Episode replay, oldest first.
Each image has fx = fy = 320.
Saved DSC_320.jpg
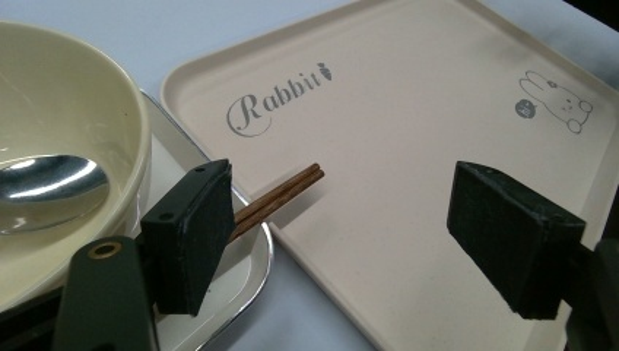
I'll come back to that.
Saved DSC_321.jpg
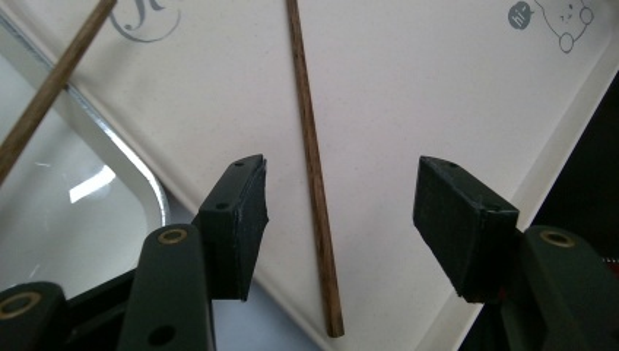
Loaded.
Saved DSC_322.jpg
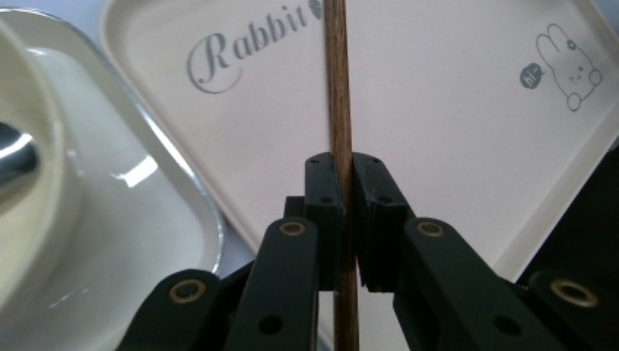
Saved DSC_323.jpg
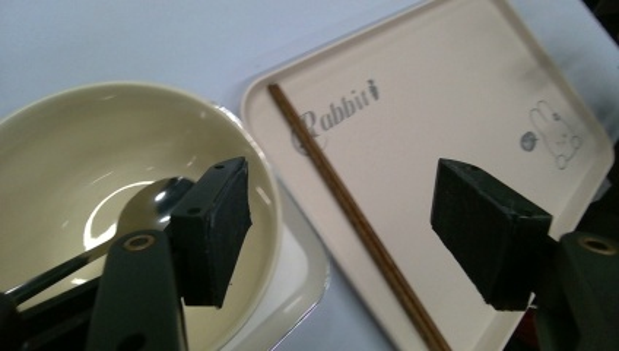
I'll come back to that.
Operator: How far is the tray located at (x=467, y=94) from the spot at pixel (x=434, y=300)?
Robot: The spot at pixel (x=434, y=300) lies at a distance from the tray located at (x=467, y=94) of about 8 inches.
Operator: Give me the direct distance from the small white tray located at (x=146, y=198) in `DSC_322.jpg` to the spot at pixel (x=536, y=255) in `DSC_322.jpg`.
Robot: The small white tray located at (x=146, y=198) in `DSC_322.jpg` and the spot at pixel (x=536, y=255) in `DSC_322.jpg` sit about 10 inches from each other.
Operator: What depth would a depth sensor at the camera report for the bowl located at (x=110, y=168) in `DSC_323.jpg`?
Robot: The range from the camera to the bowl located at (x=110, y=168) in `DSC_323.jpg` is 7 inches.
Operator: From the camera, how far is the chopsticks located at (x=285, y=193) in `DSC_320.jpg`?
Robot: The picture puts the chopsticks located at (x=285, y=193) in `DSC_320.jpg` at a depth of 6 inches.
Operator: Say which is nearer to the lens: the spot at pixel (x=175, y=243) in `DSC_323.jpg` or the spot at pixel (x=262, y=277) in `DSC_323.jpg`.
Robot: Of the spot at pixel (x=175, y=243) in `DSC_323.jpg` and the spot at pixel (x=262, y=277) in `DSC_323.jpg`, the shallower in depth is the spot at pixel (x=175, y=243) in `DSC_323.jpg`.
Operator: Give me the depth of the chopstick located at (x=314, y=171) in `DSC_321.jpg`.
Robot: The chopstick located at (x=314, y=171) in `DSC_321.jpg` is at a depth of 6 inches.
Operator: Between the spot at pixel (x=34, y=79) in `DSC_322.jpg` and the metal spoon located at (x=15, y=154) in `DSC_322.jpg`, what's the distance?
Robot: Straight-line distance, the spot at pixel (x=34, y=79) in `DSC_322.jpg` to the metal spoon located at (x=15, y=154) in `DSC_322.jpg`: 2 inches.
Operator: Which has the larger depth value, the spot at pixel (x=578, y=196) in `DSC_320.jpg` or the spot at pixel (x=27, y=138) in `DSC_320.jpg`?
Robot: Of the spot at pixel (x=578, y=196) in `DSC_320.jpg` and the spot at pixel (x=27, y=138) in `DSC_320.jpg`, the camera is farther from the spot at pixel (x=578, y=196) in `DSC_320.jpg`.
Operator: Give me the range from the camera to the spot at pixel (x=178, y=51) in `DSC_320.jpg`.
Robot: The estimated depth of the spot at pixel (x=178, y=51) in `DSC_320.jpg` from the camera is 9 inches.
